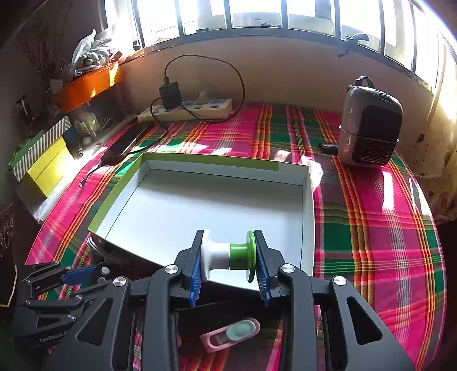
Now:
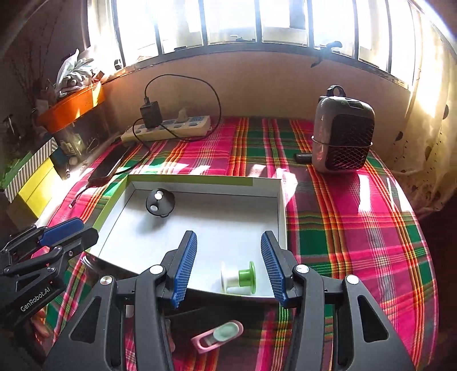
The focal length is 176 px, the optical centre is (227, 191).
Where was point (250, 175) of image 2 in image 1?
[274, 159]
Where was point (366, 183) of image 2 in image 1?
[390, 181]
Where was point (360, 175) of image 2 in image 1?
[384, 173]
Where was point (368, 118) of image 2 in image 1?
[397, 113]
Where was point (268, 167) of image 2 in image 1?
[293, 154]
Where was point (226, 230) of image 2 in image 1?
[247, 216]
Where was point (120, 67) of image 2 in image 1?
[139, 48]
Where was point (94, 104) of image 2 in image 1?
[111, 84]
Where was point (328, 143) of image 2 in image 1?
[357, 134]
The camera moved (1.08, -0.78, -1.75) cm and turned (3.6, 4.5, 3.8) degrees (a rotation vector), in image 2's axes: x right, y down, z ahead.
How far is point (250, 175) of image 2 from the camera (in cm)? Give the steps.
Match in image 1: (274, 159)
Lens distortion: small
Corrected for the turn = (274, 159) rotated by (-3.6, -4.5, -3.8) degrees = (257, 168)
Parallax in x = 257 - 250 = 7 px, too small to triangulate
Estimated depth ~ 28.6 cm
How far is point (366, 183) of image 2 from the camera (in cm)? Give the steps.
Match in image 1: (390, 181)
Lens distortion: too large to triangulate
Estimated depth ~ 25.1 cm
